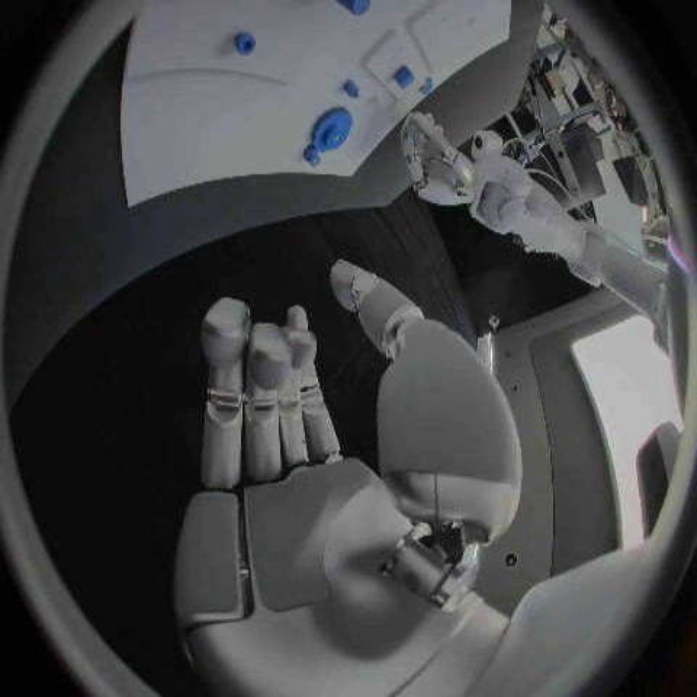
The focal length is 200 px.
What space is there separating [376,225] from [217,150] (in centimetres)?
133.0

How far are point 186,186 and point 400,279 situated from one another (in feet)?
4.678

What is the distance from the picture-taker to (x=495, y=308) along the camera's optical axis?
8.933 ft

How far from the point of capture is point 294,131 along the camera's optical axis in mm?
178

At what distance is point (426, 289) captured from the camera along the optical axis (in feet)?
5.605

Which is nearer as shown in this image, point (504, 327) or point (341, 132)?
point (341, 132)

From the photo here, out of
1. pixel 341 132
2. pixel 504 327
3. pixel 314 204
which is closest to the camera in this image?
pixel 341 132

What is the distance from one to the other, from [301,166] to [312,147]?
0.038 m

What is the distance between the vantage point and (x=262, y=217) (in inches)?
11.95

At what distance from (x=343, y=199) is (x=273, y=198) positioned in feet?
0.761

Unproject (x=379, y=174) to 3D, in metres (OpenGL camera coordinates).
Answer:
(0.100, 0.363, -0.435)

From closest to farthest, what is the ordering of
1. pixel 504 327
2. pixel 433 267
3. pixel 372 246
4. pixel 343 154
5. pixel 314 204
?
1. pixel 343 154
2. pixel 314 204
3. pixel 372 246
4. pixel 433 267
5. pixel 504 327

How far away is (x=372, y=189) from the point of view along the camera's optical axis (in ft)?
1.635

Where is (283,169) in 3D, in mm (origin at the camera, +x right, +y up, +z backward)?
(-82, 203, -228)

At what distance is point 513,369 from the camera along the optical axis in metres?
2.216

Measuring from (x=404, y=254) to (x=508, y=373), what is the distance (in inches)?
88.67

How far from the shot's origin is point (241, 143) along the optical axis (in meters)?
0.149

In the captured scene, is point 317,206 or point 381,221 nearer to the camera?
point 317,206

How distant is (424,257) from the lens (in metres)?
1.792

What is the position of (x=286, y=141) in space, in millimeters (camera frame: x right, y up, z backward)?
(-68, 204, -186)

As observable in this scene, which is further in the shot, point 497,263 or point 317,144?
point 497,263

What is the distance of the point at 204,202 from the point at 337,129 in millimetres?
185

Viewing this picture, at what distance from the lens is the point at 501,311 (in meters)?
2.703
